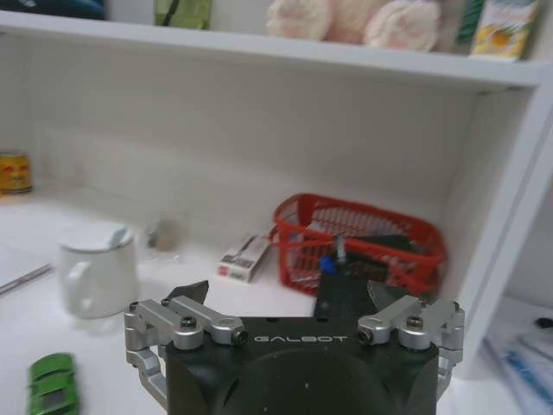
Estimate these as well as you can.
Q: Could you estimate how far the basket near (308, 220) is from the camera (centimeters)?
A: The basket near (308, 220) sits about 63.3 cm away.
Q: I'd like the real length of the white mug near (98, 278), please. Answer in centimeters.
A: Around 12.0 cm, longest side.
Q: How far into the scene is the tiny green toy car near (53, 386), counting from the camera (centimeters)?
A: 29.5 cm or so.
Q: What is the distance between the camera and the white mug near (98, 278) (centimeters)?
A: It's about 39.7 cm away.
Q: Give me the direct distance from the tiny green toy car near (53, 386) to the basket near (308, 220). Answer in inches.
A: About 17.6 in, straight-line.
